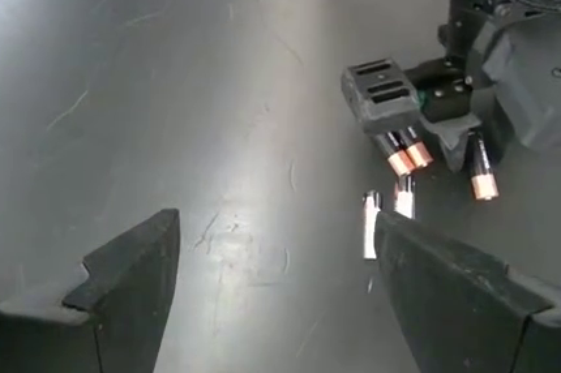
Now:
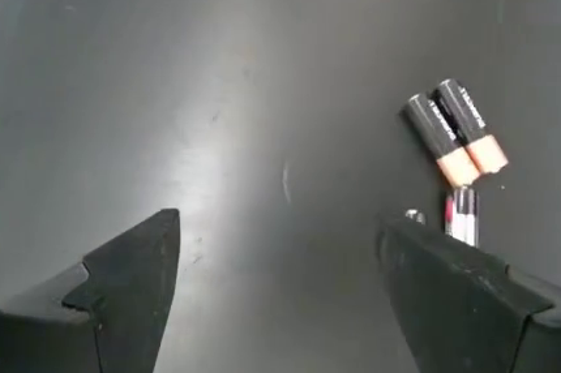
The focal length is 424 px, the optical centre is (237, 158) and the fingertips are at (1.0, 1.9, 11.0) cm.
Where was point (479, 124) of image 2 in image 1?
[413, 136]
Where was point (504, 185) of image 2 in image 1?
[434, 176]
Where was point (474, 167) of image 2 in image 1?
[410, 162]
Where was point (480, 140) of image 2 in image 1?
[414, 145]
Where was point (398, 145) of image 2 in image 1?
[364, 150]
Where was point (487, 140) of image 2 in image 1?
[418, 145]
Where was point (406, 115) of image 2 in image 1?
[369, 131]
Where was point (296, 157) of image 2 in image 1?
[299, 158]
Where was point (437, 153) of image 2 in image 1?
[387, 154]
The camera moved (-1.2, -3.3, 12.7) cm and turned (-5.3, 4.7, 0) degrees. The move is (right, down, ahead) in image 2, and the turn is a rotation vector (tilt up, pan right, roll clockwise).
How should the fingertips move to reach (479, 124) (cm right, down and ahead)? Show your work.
Match in image 1: (413, 136)
Lens distortion: small
Without the rotation = (413, 136) rotated by (5.3, -4.7, 0) degrees = (375, 98)
Disparity in x = 375 - 479 = -104 px
Pixels from centre = 375 - 237 = 138 px
Depth = (focal length * move right - pixels from centre * move ahead) / disparity = (424 * (-1.2) - 138 * 12.7) / (-104) = (-508.8 - 1752.6) / (-104) = -2261.4 / (-104) = 21.7 cm
Right of the camera = (x - centre x) * depth / focal length = (479 - 237) * 21.7 / 424 = 12.4 cm
Down from the camera = (y - centre y) * depth / focal length = (124 - 158) * 21.7 / 424 = -1.7 cm
Offset = (right, down, depth) - fingertips = (12.4, -1.7, 21.7) - (1.0, 1.9, 11.0) = (11.4, -3.6, 10.7) cm
Would the fingertips close on that exact spot? no
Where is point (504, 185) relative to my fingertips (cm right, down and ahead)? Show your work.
Match in image 1: (434, 176)
Lens distortion: small
Without the rotation = (434, 176) rotated by (5.3, -4.7, 0) degrees = (393, 137)
Disparity in x = 393 - 504 = -111 px
Pixels from centre = 393 - 237 = 156 px
Depth = (focal length * move right - pixels from centre * move ahead) / disparity = (424 * (-1.2) - 156 * 12.7) / (-111) = (-508.8 - 1981.2) / (-111) = -2490 / (-111) = 22.4 cm
Right of the camera: about 14.3 cm
Down from the camera: about 1.5 cm
Offset = (right, down, depth) - fingertips = (14.3, 1.5, 22.4) - (1.0, 1.9, 11.0) = (13.3, -0.4, 11.4) cm
Would the fingertips close on that exact spot? no
